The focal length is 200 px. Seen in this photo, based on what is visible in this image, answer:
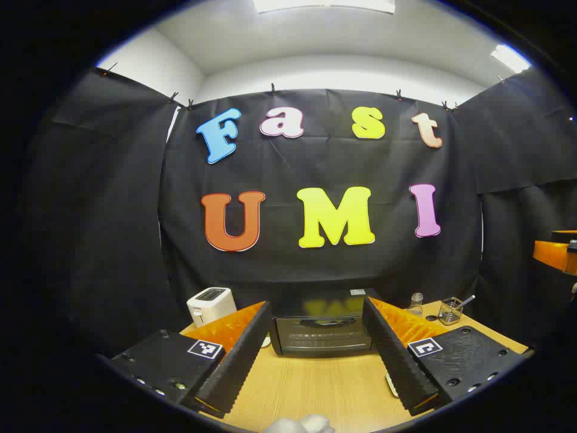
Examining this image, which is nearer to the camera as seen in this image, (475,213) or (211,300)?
(211,300)

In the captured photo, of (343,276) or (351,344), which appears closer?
(351,344)

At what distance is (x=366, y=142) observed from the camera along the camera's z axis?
0.772m

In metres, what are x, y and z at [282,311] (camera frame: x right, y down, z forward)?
(-0.024, 0.271, 0.433)

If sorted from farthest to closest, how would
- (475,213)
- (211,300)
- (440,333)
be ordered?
(475,213) > (211,300) > (440,333)

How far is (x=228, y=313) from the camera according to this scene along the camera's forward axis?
0.603 meters

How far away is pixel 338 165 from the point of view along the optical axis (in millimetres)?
785

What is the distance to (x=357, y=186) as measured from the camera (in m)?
0.771

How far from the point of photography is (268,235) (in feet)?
2.601

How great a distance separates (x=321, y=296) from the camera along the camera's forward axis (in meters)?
0.507

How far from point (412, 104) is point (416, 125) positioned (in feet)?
0.625

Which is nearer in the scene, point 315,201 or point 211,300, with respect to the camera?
point 211,300

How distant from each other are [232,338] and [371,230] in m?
0.764

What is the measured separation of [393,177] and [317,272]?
580mm

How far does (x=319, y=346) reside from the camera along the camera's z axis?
1.323 ft

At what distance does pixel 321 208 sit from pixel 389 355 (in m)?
0.732

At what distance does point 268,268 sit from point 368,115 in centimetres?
95.6

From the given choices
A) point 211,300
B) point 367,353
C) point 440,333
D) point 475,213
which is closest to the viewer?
point 440,333

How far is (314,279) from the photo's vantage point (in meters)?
0.749

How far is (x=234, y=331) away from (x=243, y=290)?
75.8cm

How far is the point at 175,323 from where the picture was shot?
2.229 feet

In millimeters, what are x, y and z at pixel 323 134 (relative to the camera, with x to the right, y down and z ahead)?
(146, -431, 800)

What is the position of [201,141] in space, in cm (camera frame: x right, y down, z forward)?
(-47.6, -44.6, 87.0)
